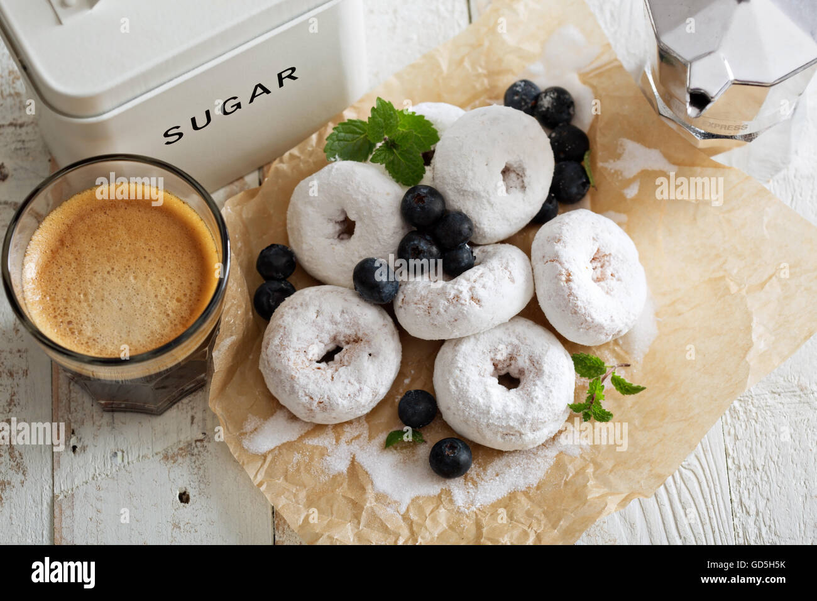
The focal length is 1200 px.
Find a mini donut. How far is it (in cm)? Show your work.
Location: (323, 371)
Edges: (261, 345), (399, 363)
Size in pixels = √((399 - 261)² + (363 - 345)²) = 139 px
True size ≈ 5.3 cm
Distance from the camera = focal length × true size / size in pixels = 1200 × 5.3 / 139 = 45.8 cm
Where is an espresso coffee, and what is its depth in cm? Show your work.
Location: (119, 271)
Edges: (23, 296), (215, 245)
Size in pixels = √((215 - 23)² + (296 - 245)²) = 199 px
True size ≈ 7.3 cm
Distance from the camera = focal length × true size / size in pixels = 1200 × 7.3 / 199 = 44.0 cm
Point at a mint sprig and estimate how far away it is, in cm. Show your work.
Location: (389, 138)
Edges: (328, 136), (438, 141)
Size in pixels = √((438 - 328)² + (141 - 136)²) = 110 px
True size ≈ 4.4 cm
Distance from the camera = focal length × true size / size in pixels = 1200 × 4.4 / 110 = 48.0 cm
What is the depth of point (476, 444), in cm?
46.6
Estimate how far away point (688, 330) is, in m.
0.472
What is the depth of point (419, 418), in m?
0.461
